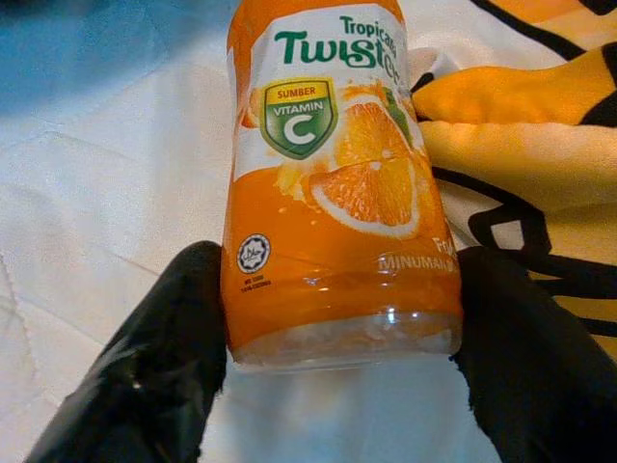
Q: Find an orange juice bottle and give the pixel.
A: (334, 194)
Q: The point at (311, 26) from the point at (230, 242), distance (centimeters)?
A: 5.5
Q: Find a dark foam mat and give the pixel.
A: dark foam mat not found
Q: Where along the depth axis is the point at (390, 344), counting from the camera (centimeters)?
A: 7.1
